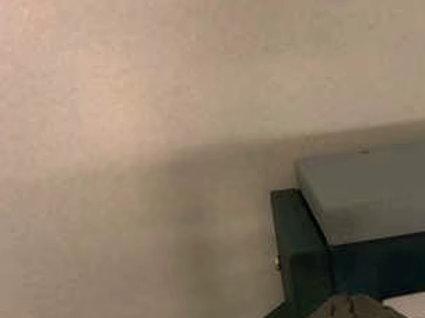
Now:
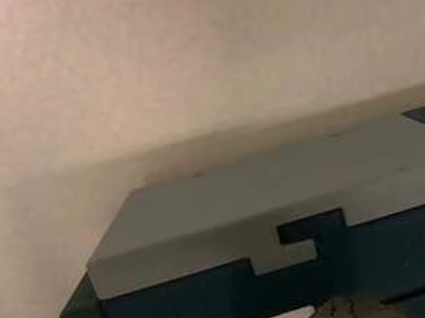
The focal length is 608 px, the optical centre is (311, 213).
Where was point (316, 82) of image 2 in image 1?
out of view
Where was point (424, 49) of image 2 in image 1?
out of view
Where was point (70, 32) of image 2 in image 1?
[261, 3]
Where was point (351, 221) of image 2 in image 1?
out of view
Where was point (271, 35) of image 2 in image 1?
out of view
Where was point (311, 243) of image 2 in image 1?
out of view
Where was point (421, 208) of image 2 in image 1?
out of view
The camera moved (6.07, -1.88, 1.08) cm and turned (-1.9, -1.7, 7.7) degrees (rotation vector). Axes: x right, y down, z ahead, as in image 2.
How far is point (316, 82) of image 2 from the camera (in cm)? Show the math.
In image 1: out of view, so can't triangulate
Depth: about 22.4 cm
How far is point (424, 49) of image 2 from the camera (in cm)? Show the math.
In image 1: out of view, so can't triangulate
Depth: about 22.6 cm
